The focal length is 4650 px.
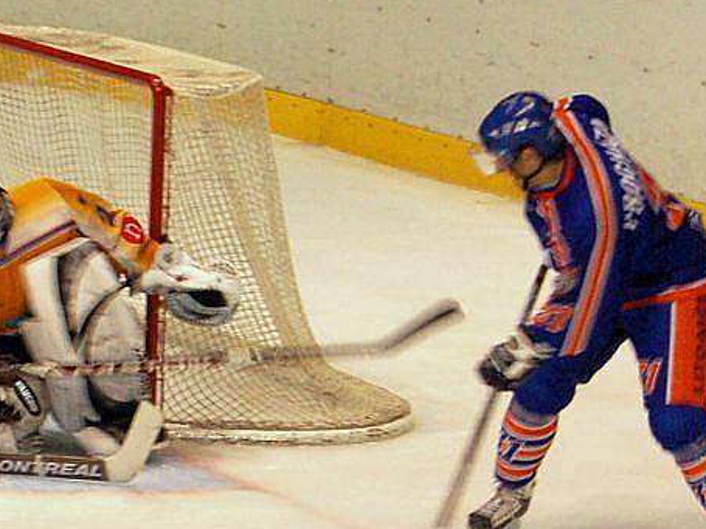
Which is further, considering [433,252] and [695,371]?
[433,252]

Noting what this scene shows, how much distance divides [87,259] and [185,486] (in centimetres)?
68

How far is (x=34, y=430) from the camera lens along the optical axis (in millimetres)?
11850

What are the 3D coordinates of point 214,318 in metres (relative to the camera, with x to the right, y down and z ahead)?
(-0.34, 0.13, 11.53)

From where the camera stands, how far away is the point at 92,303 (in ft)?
38.5

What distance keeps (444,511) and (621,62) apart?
7.46 metres

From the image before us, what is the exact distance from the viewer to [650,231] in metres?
9.91

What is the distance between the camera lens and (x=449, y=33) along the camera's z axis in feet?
62.1

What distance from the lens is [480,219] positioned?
17.8 meters

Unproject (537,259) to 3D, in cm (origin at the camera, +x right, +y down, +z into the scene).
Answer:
(66, -2, 1666)

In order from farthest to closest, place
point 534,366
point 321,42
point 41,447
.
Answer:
point 321,42
point 41,447
point 534,366

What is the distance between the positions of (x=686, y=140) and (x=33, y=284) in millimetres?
5701

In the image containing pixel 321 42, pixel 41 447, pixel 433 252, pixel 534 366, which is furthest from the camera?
pixel 321 42

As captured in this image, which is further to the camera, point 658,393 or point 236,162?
point 236,162

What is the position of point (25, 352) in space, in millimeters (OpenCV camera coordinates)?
(-824, 223, 11687)

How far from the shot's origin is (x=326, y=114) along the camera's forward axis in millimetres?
20225

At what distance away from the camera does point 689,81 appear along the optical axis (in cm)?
1685

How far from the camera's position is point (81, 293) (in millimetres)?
11698

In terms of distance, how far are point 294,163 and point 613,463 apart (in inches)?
299

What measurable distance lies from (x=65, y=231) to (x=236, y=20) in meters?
9.87

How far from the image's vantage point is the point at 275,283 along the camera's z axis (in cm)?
1253

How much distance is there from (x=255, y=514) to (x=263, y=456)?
35.9 inches

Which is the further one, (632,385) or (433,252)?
(433,252)
